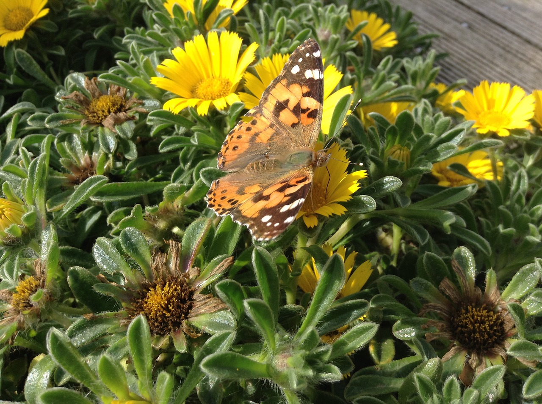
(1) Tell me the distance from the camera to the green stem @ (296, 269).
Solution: 6.9 in
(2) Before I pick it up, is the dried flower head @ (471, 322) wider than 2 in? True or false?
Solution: False
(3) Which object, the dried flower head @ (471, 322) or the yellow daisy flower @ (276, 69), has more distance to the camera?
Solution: The yellow daisy flower
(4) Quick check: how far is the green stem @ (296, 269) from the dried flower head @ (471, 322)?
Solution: 2.0 in
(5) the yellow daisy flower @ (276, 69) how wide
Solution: 1.4 in
